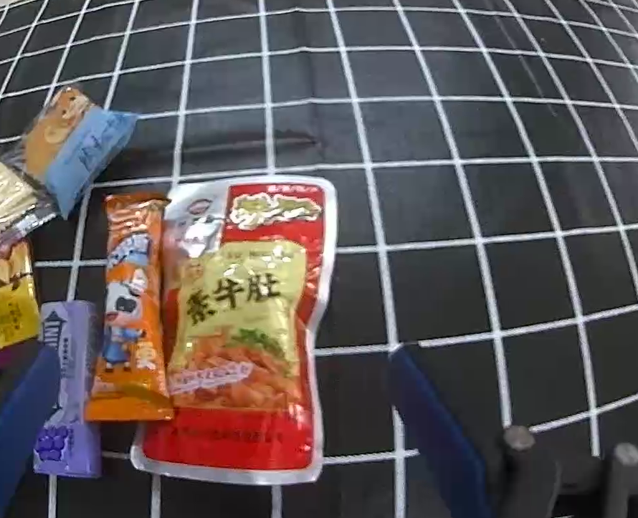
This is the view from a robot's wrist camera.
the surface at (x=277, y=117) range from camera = 0.241 m.
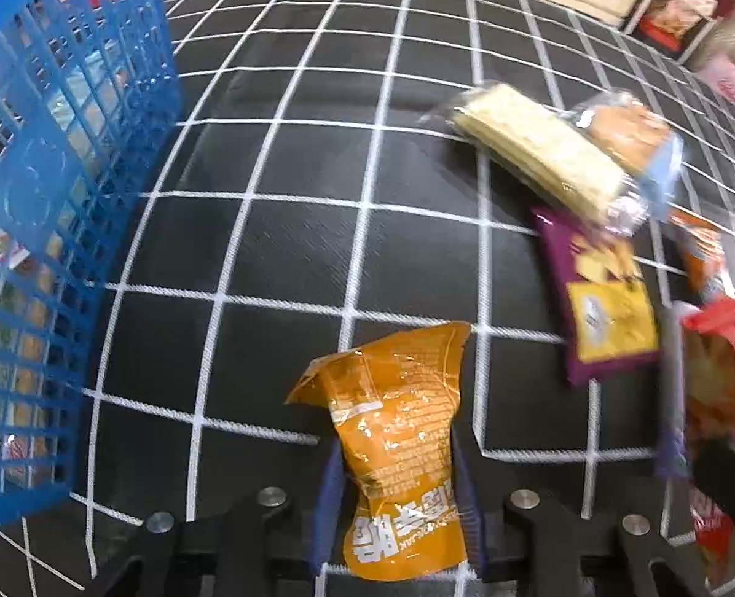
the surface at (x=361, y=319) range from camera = 0.137 m.
